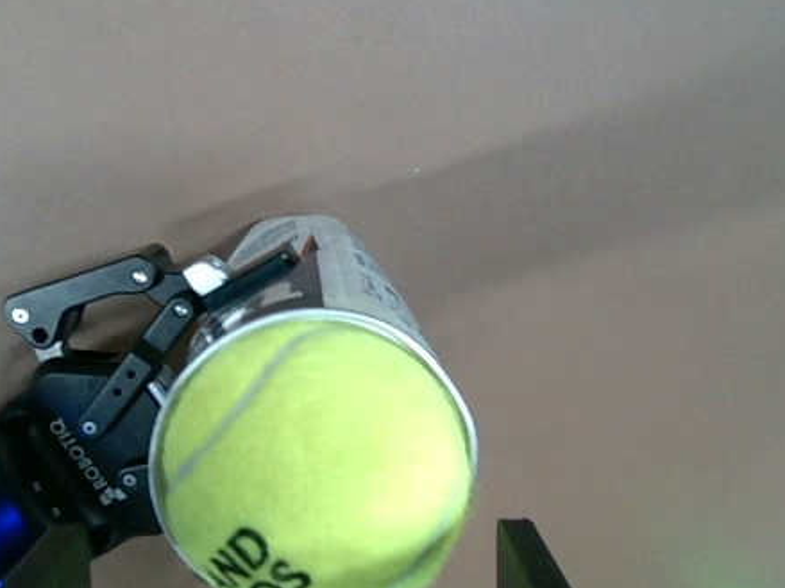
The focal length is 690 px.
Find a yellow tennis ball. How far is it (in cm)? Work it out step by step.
Position in the image: (310, 467)
Opposite edges: (170, 400), (454, 543)
Size in the image = √((454 − 170)² + (543 − 400)²) = 318 px
Actual size ≈ 8.2 cm
Distance = focal length × actual size ÷ size in the image = 690 × 8.2 ÷ 318 = 17.8 cm
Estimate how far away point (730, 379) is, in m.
0.415
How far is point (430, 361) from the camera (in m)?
0.166
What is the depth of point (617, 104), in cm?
35.1
